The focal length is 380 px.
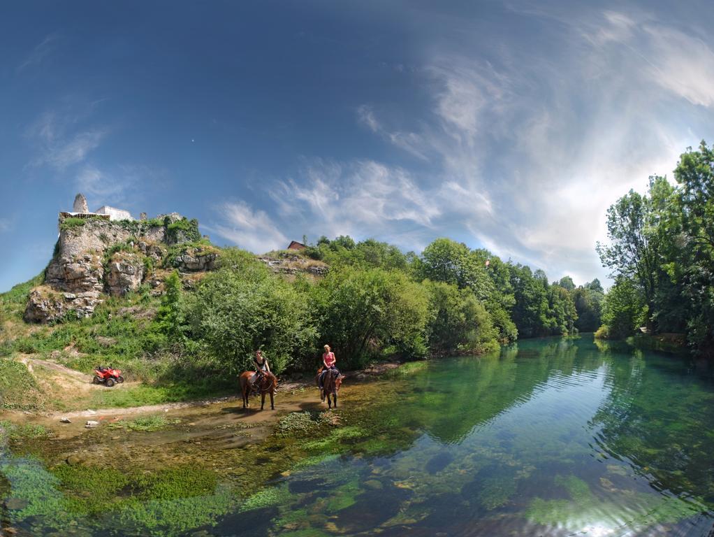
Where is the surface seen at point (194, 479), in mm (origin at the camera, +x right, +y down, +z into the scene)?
(-3645, 4727, 8430)

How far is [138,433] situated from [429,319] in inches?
1241

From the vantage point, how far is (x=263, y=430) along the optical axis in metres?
12.8

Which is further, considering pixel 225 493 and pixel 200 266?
pixel 200 266

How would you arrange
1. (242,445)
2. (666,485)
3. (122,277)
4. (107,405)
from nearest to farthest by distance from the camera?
(666,485), (242,445), (107,405), (122,277)

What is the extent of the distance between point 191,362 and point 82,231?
1034 inches

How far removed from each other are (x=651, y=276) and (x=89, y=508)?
186ft

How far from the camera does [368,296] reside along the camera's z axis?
26500 mm

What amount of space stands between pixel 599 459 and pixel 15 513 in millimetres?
12792

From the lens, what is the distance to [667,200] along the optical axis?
3203 centimetres

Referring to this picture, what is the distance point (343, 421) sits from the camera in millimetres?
13930

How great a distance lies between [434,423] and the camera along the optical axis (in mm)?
13477

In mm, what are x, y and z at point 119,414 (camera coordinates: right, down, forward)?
(-9678, 5954, 15281)

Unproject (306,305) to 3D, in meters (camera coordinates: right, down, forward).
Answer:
(-3.30, 2.39, 24.48)

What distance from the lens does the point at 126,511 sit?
6.94 m

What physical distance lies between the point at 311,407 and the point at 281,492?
8830 mm

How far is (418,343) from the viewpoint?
3534 centimetres

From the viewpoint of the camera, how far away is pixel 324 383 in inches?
649

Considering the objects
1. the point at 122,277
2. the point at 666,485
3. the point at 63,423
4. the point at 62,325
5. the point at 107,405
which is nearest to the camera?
the point at 666,485

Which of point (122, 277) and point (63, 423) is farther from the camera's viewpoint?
point (122, 277)

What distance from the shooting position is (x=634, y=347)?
4200 cm

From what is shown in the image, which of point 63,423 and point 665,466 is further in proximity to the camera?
point 63,423

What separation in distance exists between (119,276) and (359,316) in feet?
88.7
